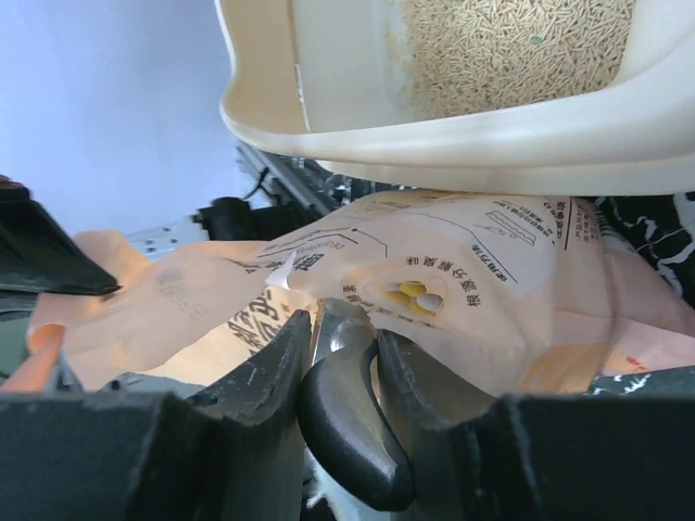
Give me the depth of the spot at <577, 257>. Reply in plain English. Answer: Depth: 0.199 m.
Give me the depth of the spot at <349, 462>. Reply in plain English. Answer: Depth: 0.080 m.
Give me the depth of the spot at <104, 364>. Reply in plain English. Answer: Depth: 0.160 m.
